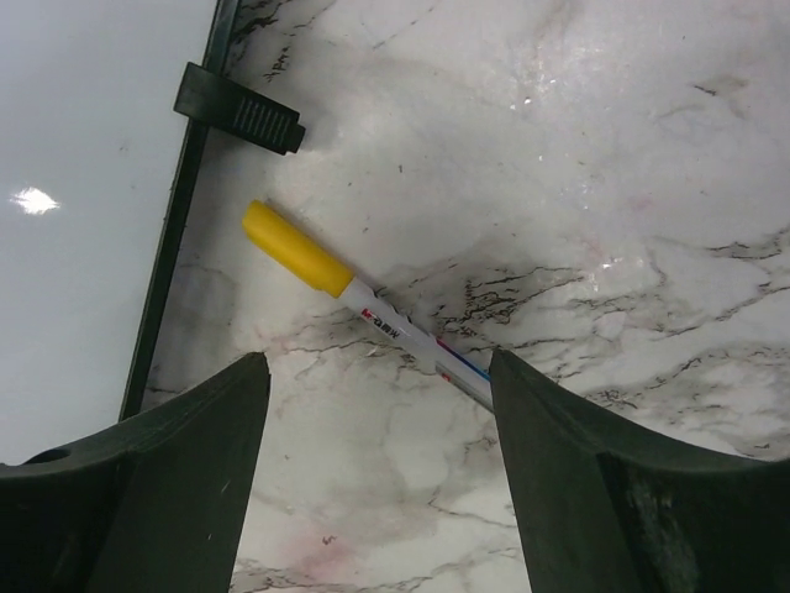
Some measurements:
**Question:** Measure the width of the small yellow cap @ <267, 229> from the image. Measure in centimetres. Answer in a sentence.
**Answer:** The real-world width of the small yellow cap @ <267, 229> is close to 1.2 cm.

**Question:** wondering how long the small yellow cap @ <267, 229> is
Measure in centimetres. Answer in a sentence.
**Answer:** The maximum extent of the small yellow cap @ <267, 229> is roughly 4.1 cm.

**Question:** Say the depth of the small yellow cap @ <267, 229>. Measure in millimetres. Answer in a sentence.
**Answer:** The estimated depth of the small yellow cap @ <267, 229> from the camera is 161 mm.

